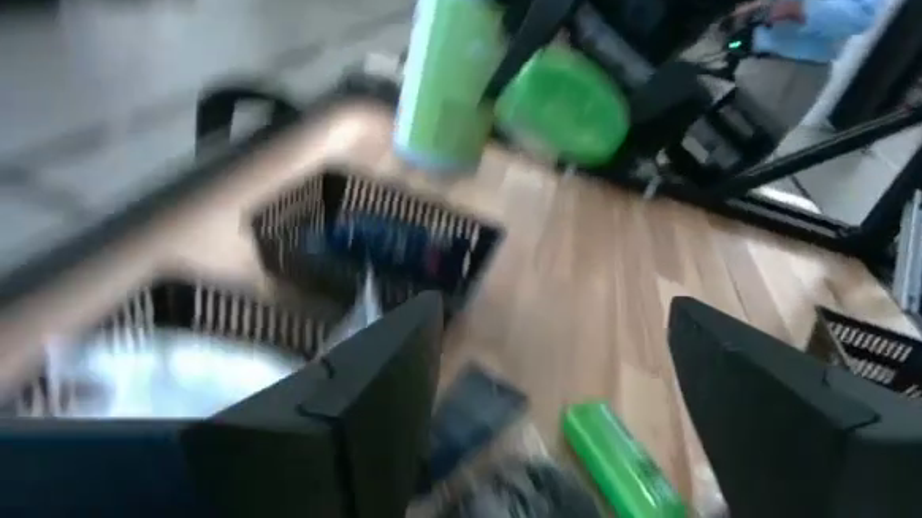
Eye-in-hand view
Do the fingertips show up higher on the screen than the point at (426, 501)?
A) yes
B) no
A
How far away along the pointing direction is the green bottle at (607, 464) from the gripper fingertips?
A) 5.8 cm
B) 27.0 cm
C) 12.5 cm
C
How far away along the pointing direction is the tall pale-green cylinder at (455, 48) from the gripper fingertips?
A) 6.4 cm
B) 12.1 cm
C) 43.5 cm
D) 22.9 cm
C
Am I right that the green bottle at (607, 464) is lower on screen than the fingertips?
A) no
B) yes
B
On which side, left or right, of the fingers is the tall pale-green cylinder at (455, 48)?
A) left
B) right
A
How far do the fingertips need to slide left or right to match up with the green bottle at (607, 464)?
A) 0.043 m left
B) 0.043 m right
B
